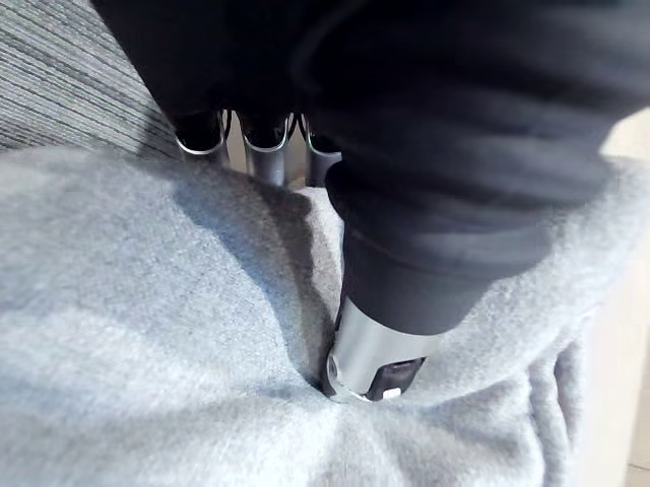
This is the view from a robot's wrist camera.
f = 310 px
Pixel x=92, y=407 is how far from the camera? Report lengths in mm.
About 74 mm
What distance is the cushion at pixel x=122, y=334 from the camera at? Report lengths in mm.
About 77 mm
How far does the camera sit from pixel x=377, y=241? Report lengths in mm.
About 54 mm
